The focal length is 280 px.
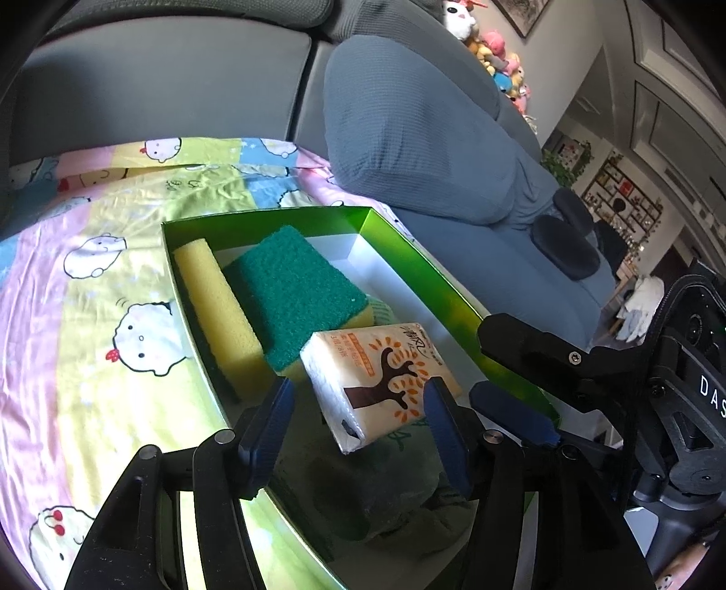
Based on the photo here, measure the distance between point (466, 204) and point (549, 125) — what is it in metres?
1.549

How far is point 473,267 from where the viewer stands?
0.472m

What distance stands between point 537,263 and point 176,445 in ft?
3.355

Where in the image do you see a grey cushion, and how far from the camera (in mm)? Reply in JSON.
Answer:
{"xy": [422, 132], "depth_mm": 415}

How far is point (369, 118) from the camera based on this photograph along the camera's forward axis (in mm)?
368

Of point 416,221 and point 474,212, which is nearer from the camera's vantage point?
point 416,221

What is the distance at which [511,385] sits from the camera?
0.643ft

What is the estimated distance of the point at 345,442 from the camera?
10.2 cm

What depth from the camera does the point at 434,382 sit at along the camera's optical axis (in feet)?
0.341

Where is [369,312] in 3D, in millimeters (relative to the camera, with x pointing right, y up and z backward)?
(5, -1, -145)

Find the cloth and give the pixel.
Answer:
[91, 282]

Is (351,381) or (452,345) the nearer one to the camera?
(351,381)

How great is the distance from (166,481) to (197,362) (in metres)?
0.051

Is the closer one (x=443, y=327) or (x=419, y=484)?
(x=419, y=484)

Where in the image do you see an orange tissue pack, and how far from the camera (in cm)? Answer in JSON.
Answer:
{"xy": [379, 381], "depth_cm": 11.4}

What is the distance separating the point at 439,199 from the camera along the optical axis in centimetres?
53.7

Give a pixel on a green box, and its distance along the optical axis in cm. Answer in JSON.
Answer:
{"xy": [411, 259], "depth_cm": 24.1}

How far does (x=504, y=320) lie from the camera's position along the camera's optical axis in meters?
0.092

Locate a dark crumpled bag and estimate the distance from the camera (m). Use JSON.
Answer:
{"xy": [377, 490], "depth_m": 0.107}

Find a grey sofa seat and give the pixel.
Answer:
(159, 91)

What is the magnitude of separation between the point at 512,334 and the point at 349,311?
0.077 m

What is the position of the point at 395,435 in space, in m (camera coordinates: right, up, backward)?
(0.016, -0.057, -0.119)

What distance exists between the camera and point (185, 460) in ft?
0.215
